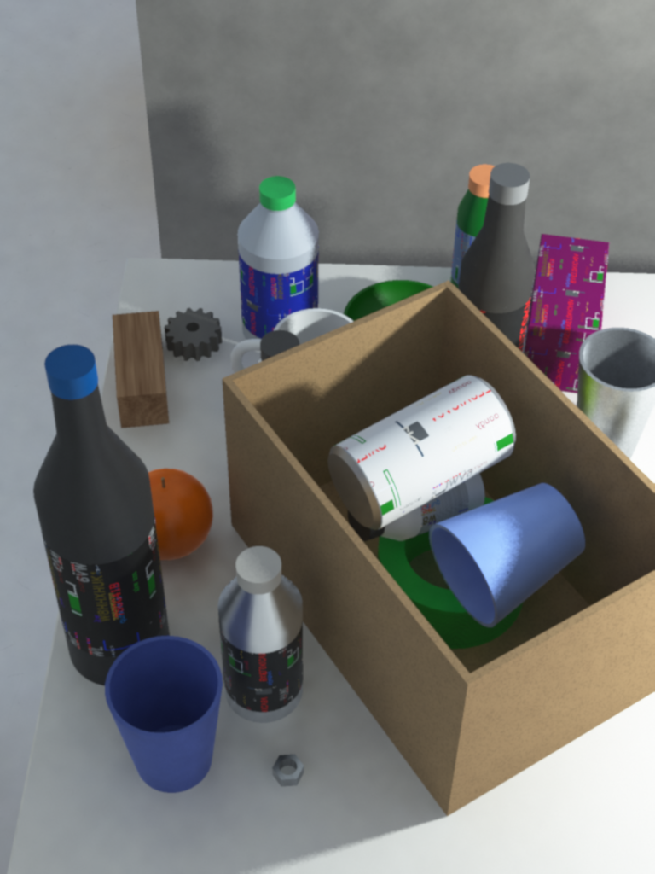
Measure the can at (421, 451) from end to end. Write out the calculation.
True size ≈ 13.3 cm
Opposite edges: (339, 496), (505, 406)
Size in the image = √((505 − 339)² + (496 − 406)²) = 189 px
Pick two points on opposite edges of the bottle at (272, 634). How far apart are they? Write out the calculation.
True size ≈ 5.6 cm
Opposite edges: (220, 634), (302, 634)
Size in the image = 302 − 220 = 82 px
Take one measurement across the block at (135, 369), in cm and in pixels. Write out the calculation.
True size ≈ 4.1 cm
Opposite edges: (115, 371), (163, 367)
Size in the image = √((163 − 115)² + (371 − 367)²) = 48 px
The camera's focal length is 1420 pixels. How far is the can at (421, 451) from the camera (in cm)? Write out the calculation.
Distance from the camera = focal length × true size / size in the image = 1420 × 13.3 / 189 = 99.9 cm
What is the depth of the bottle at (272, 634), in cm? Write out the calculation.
Distance from the camera = focal length × true size / size in the image = 1420 × 5.6 / 82 = 97.0 cm
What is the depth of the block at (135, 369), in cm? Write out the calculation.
Distance from the camera = focal length × true size / size in the image = 1420 × 4.1 / 48 = 121.3 cm
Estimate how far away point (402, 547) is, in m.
1.072
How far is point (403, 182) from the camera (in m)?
1.588
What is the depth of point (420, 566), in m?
1.120
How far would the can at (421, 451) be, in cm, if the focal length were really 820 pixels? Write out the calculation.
Distance from the camera = focal length × true size / size in the image = 820 × 13.3 / 189 = 57.7 cm
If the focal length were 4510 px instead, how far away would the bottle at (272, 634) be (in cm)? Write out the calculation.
Distance from the camera = focal length × true size / size in the image = 4510 × 5.6 / 82 = 308.0 cm
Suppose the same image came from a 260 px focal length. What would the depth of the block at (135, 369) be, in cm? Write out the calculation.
Distance from the camera = focal length × true size / size in the image = 260 × 4.1 / 48 = 22.2 cm
